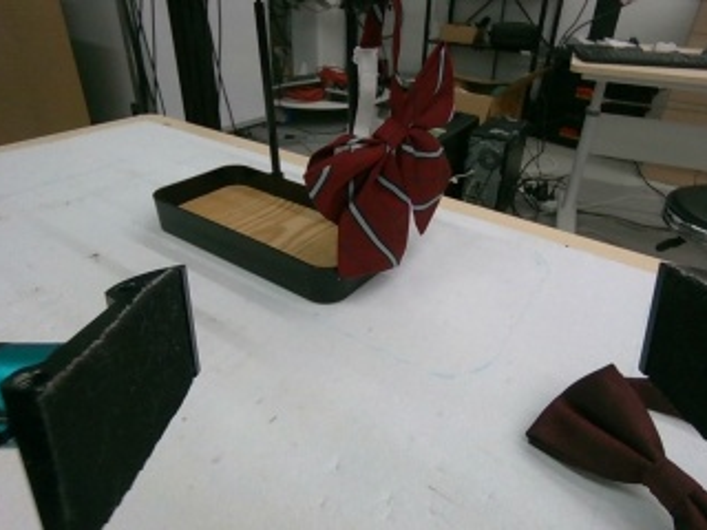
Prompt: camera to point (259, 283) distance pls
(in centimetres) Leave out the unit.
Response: 34.7

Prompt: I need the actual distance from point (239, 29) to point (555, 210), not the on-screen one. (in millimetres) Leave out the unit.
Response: 1627

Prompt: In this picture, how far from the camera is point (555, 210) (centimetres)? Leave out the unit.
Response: 190.5

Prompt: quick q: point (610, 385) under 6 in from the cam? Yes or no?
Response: no

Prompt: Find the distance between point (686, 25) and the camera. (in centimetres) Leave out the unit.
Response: 216.5

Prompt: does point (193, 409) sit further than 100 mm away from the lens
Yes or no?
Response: yes

